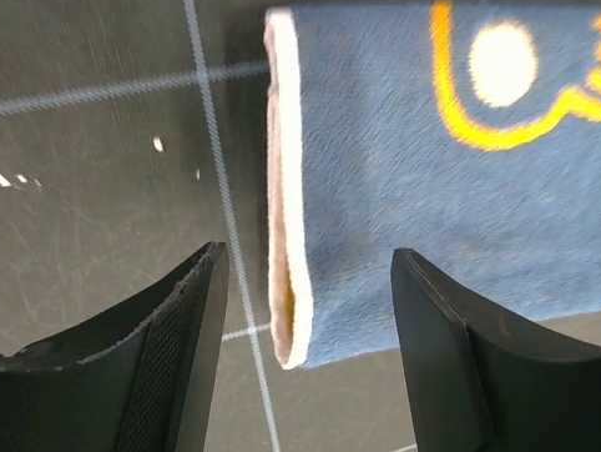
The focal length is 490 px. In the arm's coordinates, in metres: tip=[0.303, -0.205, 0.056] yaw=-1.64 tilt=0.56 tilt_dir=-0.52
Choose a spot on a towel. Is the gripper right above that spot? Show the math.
Towel: pixel (525, 142)
Spot straight below the gripper: (304, 245)
Error right in the picture ≈ 0.087 m
Error up in the picture ≈ 0.025 m
Picture right, in the arm's axes = (cos(yaw), sin(yaw)) = (cos(-1.64), sin(-1.64)) = (-0.069, -0.998)
Picture up, in the arm's axes = (-sin(yaw), cos(yaw)) = (0.998, -0.069)
Move = error right * picture right + error up * picture up = 0.087 * (-0.069, -0.998) + 0.025 * (0.998, -0.069) = (0.019, -0.089) m
New position = tip + move = (0.303, -0.205) + (0.019, -0.089) = (0.322, -0.294) m
Length of the move = sqrt(0.019^2 + (-0.089)^2) = 0.091 m
Lined up (within 0.02 m)? 0.091 >= 0.02, so no
